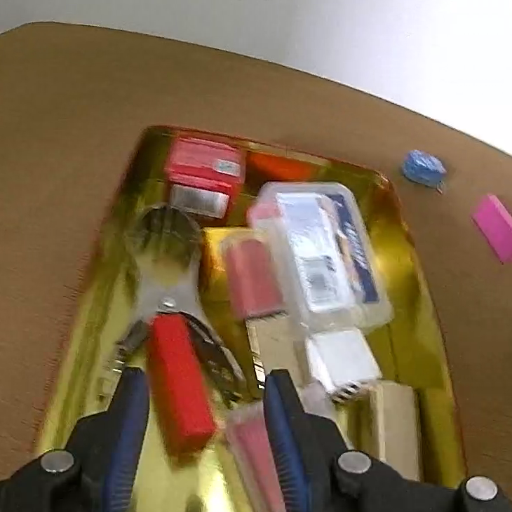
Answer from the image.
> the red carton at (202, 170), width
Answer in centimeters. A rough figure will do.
5 cm
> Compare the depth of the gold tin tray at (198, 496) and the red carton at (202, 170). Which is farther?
the red carton
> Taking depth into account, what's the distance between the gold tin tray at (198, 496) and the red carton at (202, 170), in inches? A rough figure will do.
8 in
